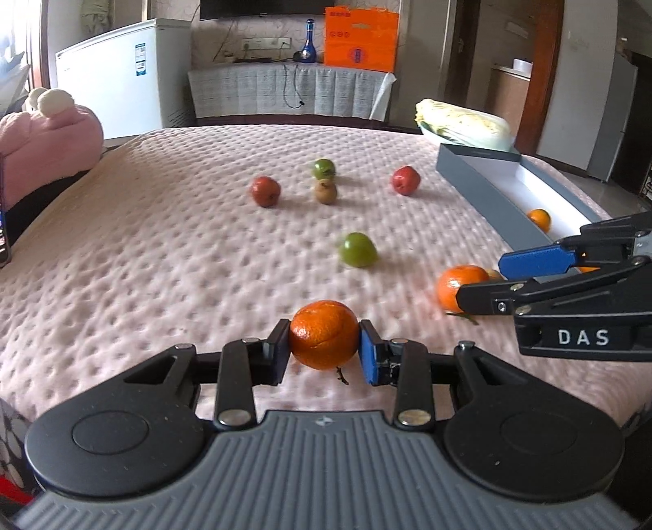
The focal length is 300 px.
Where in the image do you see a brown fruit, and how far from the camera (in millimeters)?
[325,191], 309 millimeters

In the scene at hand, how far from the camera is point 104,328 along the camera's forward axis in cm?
17.2

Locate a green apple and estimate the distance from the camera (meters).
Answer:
[357, 250], 0.234 meters

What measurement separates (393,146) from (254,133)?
25.0 cm

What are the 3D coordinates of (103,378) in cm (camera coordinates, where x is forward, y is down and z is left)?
(13.9, 7.6, 13.7)

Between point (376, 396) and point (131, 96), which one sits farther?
point (131, 96)

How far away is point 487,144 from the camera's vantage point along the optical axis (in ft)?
1.53

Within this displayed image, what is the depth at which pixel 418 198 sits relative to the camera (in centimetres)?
34.8

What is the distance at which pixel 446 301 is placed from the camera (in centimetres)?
20.1

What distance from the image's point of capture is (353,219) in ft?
0.99

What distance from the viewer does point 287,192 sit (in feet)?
1.11

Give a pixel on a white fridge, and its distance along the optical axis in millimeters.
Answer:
(122, 73), 1231 millimeters

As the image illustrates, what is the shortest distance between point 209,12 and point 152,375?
235.8 centimetres

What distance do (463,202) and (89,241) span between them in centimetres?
43.1

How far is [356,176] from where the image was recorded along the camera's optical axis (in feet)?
1.25

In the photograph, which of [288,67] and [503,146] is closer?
[503,146]

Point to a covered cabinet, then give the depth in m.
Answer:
(285, 92), 1.604 m

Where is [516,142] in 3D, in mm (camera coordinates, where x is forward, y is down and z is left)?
(2359, -1097, -1832)

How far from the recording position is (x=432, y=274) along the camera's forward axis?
0.24 metres

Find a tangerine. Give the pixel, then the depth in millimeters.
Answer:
[324,322], 135 millimeters

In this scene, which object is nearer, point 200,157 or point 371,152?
point 200,157

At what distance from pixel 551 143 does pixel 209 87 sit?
2859mm

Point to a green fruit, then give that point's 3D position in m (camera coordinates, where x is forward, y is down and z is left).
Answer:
(324, 168), at (0.348, -0.103, 0.001)
